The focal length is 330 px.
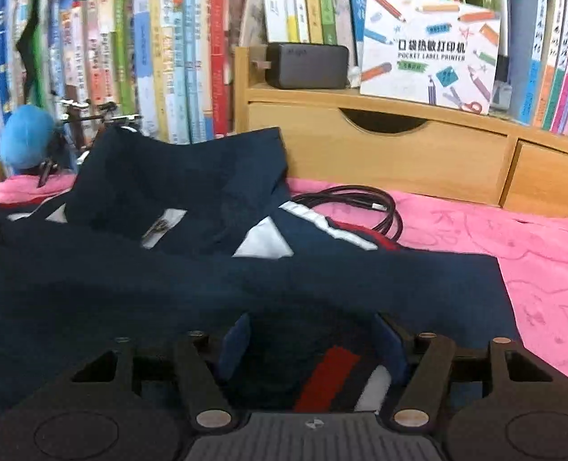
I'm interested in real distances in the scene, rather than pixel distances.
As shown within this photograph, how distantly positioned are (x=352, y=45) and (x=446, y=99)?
0.350 ft

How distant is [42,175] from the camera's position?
1.008 feet

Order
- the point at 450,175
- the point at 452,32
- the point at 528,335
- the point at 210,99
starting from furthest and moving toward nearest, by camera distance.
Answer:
1. the point at 210,99
2. the point at 450,175
3. the point at 452,32
4. the point at 528,335

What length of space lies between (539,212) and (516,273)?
107mm

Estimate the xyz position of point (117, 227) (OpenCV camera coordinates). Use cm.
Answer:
(-11.9, -0.3, 22.2)

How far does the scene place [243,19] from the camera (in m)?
0.256

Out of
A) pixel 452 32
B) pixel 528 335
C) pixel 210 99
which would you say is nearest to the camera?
pixel 528 335

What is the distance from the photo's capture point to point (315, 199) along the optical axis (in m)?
0.268

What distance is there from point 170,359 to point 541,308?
0.210m

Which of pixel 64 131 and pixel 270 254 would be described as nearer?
pixel 270 254

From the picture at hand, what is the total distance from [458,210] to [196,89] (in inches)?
10.38

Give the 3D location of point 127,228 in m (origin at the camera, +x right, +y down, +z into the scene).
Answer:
(-0.112, -0.002, 0.224)

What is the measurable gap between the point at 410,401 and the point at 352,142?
0.763 ft

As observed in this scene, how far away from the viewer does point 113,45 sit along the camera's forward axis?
0.287 meters

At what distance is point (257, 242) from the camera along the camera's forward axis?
18.9 centimetres

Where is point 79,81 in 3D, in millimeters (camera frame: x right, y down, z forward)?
(-232, -167, 303)

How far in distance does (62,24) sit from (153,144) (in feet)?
0.679

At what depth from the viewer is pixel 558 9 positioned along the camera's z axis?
175 mm

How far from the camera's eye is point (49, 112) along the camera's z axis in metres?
0.303

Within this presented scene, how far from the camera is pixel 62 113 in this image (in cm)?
31.3

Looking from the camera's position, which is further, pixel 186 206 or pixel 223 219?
pixel 186 206

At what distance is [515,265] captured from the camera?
0.199 m
